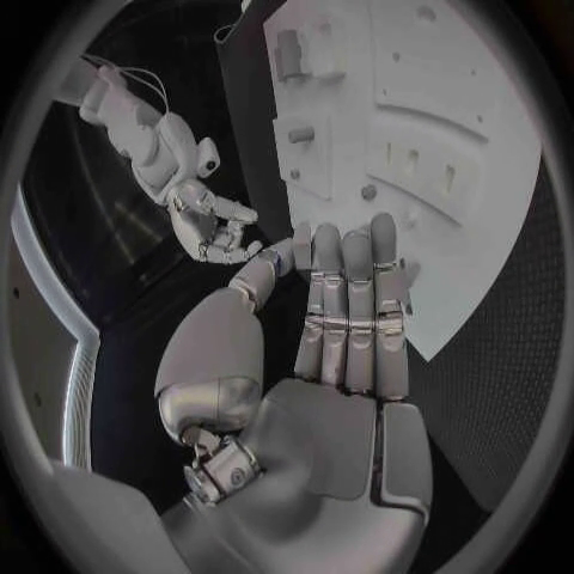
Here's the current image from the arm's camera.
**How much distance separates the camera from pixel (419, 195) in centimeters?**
12.2cm

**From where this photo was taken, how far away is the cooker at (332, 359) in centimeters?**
not found

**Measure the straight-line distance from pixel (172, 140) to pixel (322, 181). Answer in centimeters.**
22.5cm

